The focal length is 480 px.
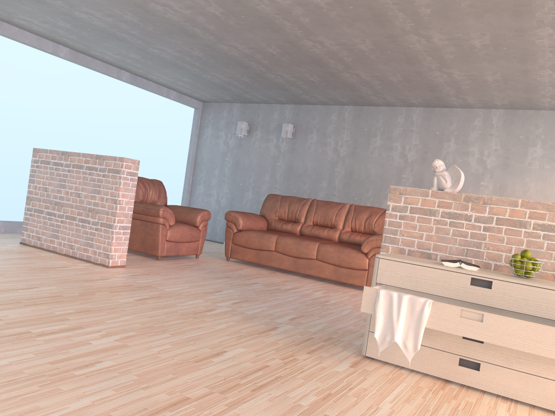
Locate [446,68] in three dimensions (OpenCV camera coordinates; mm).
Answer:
(1759, -1454, 5008)

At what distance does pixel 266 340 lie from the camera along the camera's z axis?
9.48ft

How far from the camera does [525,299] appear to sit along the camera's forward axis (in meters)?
2.42

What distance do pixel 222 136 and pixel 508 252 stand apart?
20.7ft

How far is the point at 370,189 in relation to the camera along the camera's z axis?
7.13 metres

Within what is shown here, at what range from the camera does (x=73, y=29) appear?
548cm

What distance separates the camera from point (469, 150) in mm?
6481

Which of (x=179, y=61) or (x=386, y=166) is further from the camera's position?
(x=386, y=166)

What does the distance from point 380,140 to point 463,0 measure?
3.66 metres

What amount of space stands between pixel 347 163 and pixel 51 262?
4452 mm

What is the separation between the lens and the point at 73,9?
4822 mm

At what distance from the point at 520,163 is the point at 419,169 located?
1.27 meters

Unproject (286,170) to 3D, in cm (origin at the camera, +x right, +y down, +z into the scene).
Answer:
(15, -61, 784)

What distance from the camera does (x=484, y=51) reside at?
173 inches

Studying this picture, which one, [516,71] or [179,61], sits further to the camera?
[179,61]

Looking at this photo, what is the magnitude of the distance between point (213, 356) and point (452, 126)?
5.30 meters

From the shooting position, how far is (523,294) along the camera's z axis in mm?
2428

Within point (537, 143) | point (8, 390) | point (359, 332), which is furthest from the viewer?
point (537, 143)

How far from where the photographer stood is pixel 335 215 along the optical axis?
6.27 meters

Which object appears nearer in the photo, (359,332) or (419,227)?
(419,227)

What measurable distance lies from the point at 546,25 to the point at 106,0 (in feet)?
12.3

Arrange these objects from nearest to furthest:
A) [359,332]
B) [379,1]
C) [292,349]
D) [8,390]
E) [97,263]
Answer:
1. [8,390]
2. [292,349]
3. [359,332]
4. [379,1]
5. [97,263]

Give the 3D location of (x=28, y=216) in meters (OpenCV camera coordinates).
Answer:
(-2.69, 0.10, 5.19)
